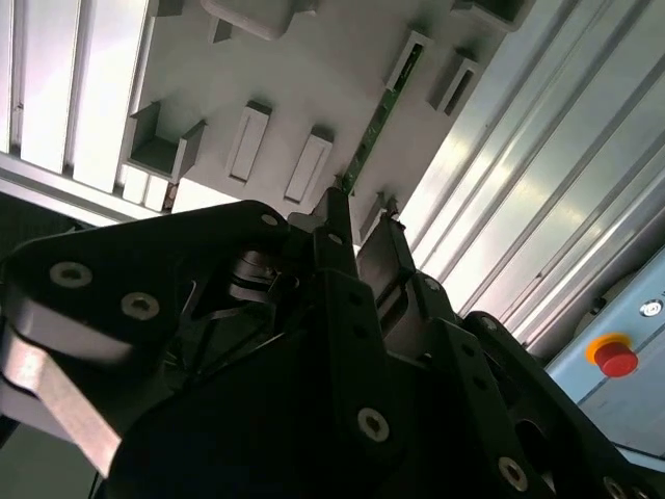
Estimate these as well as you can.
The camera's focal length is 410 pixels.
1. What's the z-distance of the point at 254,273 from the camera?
Maybe 106 millimetres.
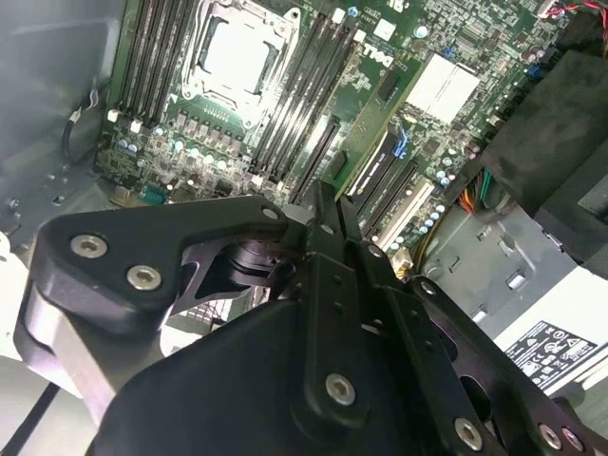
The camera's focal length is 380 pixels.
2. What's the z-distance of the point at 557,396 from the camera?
Maybe 529 millimetres.
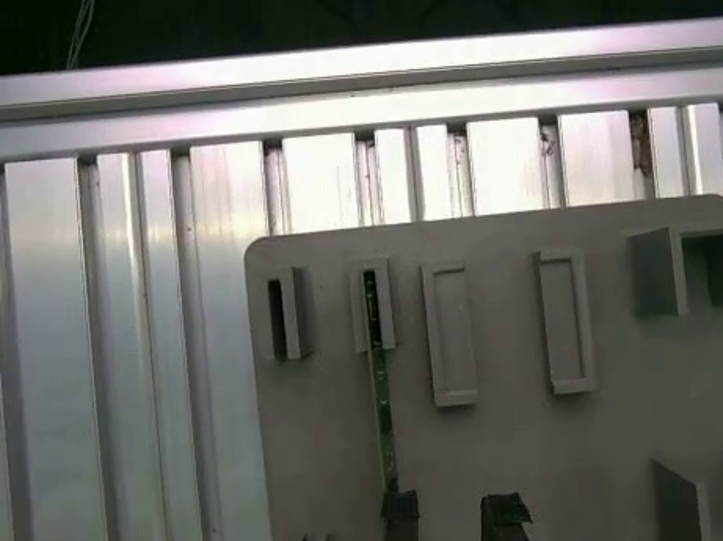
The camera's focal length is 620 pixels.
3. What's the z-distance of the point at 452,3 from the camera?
Maybe 1088 millimetres.
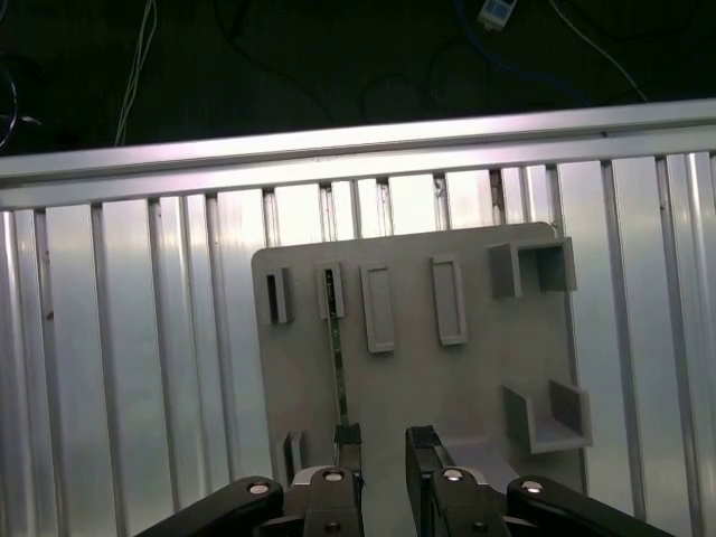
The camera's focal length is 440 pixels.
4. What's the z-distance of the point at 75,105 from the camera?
Maybe 1136 millimetres.
